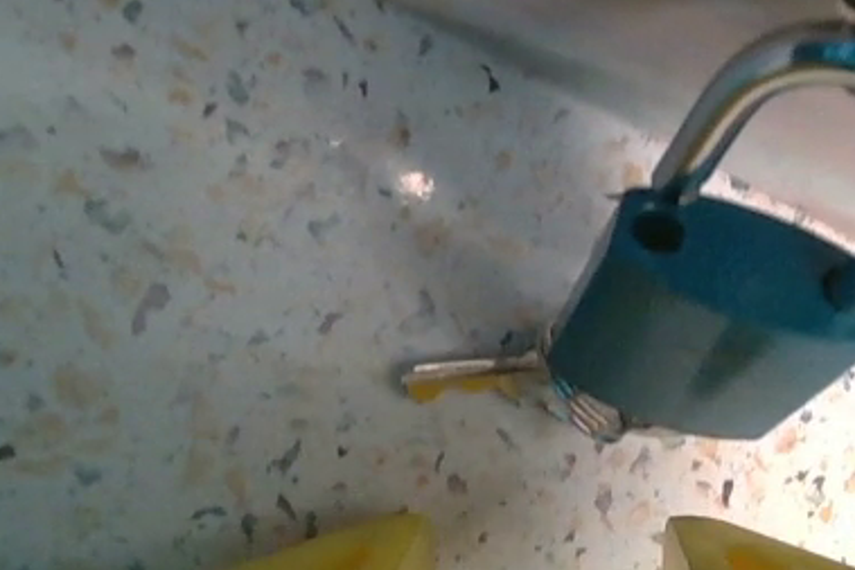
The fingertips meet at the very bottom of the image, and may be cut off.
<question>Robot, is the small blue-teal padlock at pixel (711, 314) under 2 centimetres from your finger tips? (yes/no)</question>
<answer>No.</answer>
